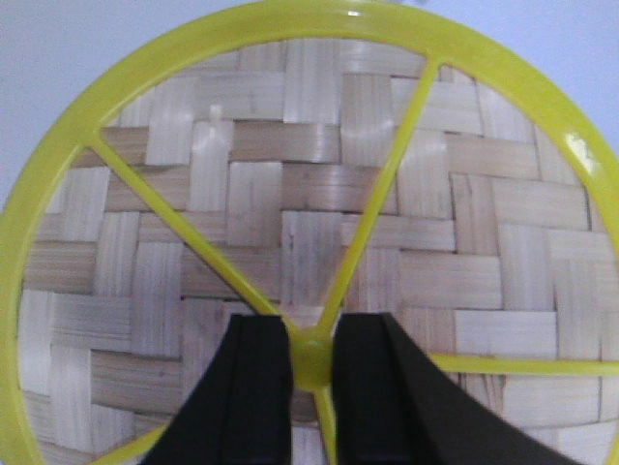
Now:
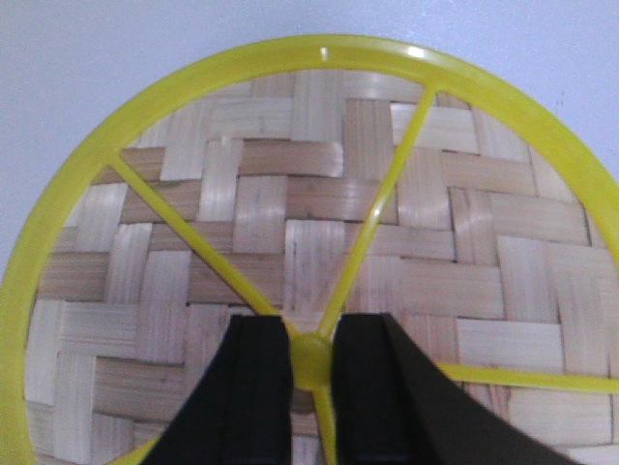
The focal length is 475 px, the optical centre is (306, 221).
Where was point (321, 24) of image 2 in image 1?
hidden
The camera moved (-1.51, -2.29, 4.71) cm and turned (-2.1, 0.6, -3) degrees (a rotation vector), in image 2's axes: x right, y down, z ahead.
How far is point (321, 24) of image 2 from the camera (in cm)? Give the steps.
Match in image 1: hidden, so can't triangulate
Estimated depth: about 30.8 cm
